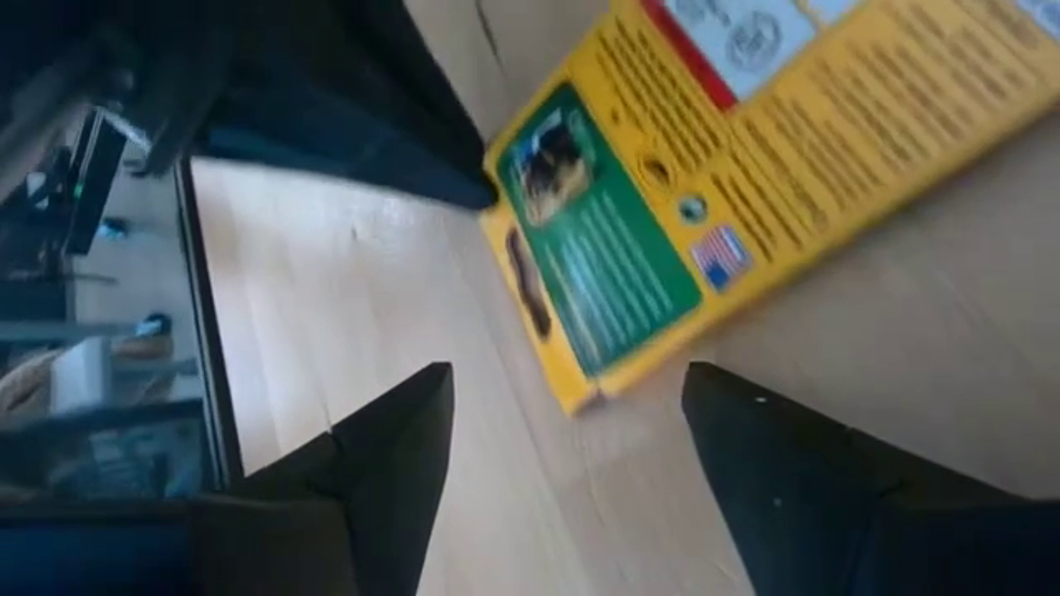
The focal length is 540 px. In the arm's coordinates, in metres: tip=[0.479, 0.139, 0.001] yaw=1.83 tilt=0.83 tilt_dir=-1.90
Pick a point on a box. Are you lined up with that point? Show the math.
Box: pixel (741, 123)
Spot straight below the gripper: (603, 383)
Gap right in the picture ~ 0.031 m
Gap up in the picture ~ 0.049 m
Picture right, in the arm's axes = (cos(yaw), sin(yaw)) = (cos(1.83), sin(1.83)) = (-0.256, 0.967)
Picture up, in the arm's axes = (-sin(yaw), cos(yaw)) = (-0.967, -0.256)
Move = gap right * picture right + gap up * picture up = 0.031 * (-0.256, 0.967) + 0.049 * (-0.967, -0.256) = (-0.055, 0.017) m
Target = tip + move = (0.479, 0.139) + (-0.055, 0.017) = (0.424, 0.156) m
Distance to move = sqrt((-0.055)**2 + 0.017**2) = 0.058 m
Lined up (within 0.02 m)? 0.058 >= 0.02, so no
